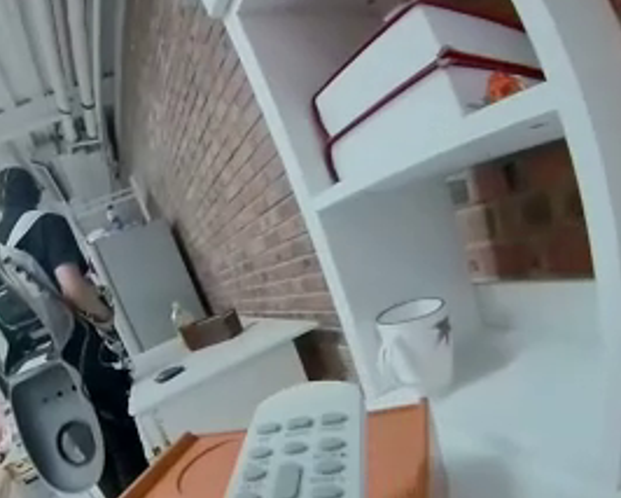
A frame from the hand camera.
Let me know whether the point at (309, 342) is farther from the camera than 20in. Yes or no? Yes.
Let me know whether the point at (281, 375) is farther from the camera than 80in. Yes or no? No.
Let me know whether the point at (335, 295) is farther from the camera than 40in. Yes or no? No.
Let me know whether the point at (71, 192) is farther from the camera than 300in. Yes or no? No.
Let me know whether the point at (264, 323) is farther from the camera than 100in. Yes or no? No.
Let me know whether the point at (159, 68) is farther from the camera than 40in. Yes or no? Yes.
